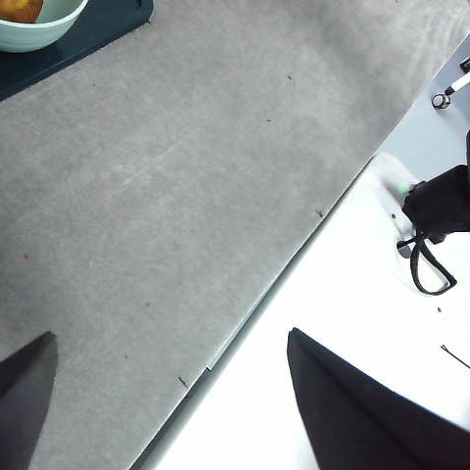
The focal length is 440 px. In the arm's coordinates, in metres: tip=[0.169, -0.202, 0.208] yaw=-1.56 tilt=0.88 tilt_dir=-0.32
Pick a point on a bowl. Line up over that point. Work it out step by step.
Bowl: pixel (0, 34)
Going straight down, the gripper lands at: (66, 406)
Gap right in the picture ≈ -0.077 m
Gap up in the picture ≈ 0.228 m
Picture right, in the arm's axes = (cos(yaw), sin(yaw)) = (cos(-1.56), sin(-1.56)) = (0.011, -1.000)
Picture up, in the arm's axes = (-sin(yaw), cos(yaw)) = (1.000, 0.011)
Move = gap right × picture right + gap up × picture up = -0.077 × (0.011, -1.000) + 0.228 × (1.000, 0.011) = (0.227, 0.080) m
Target = tip + move = (0.169, -0.202) + (0.227, 0.080) = (0.396, -0.122) m
Distance to move = √(0.227² + 0.080²) = 0.241 m
Lined up to begin with (within 0.02 m)? 0.241 ≥ 0.02, so no
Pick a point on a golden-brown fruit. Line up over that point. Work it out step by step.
Golden-brown fruit: pixel (25, 15)
Going straight down, the gripper lands at: (66, 406)
Gap right in the picture ≈ -0.064 m
Gap up in the picture ≈ 0.263 m
Picture right, in the arm's axes = (cos(yaw), sin(yaw)) = (cos(-1.56), sin(-1.56)) = (0.011, -1.000)
Picture up, in the arm's axes = (-sin(yaw), cos(yaw)) = (1.000, 0.011)
Move = gap right × picture right + gap up × picture up = -0.064 × (0.011, -1.000) + 0.263 × (1.000, 0.011) = (0.262, 0.067) m
Target = tip + move = (0.169, -0.202) + (0.262, 0.067) = (0.431, -0.135) m
Distance to move = √(0.262² + 0.067²) = 0.270 m
Lined up to begin with (within 0.02 m)? 0.270 ≥ 0.02, so no
